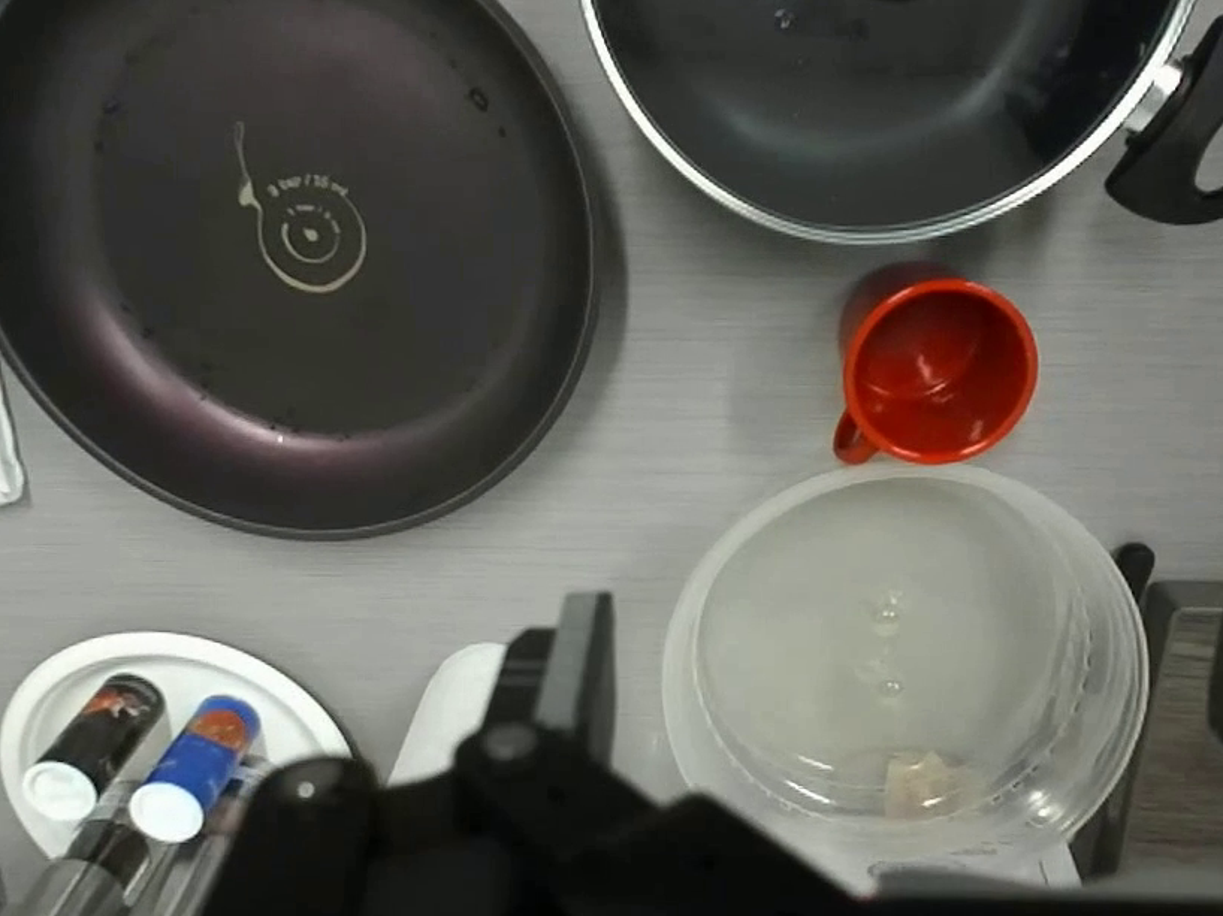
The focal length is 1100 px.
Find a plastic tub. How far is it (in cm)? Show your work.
Position in the image: (890, 629)
Endpoints: (661, 673), (1147, 676)
Size in the image = √((1147 − 661)² + (676 − 673)²) = 486 px
True size ≈ 27.5 cm
Depth = focal length × true size ÷ size in the image = 1100 × 27.5 ÷ 486 = 62.2 cm
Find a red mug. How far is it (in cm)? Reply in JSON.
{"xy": [942, 372], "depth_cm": 59.9}
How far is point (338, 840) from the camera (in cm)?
9.7
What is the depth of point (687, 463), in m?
0.63
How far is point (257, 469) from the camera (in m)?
0.61
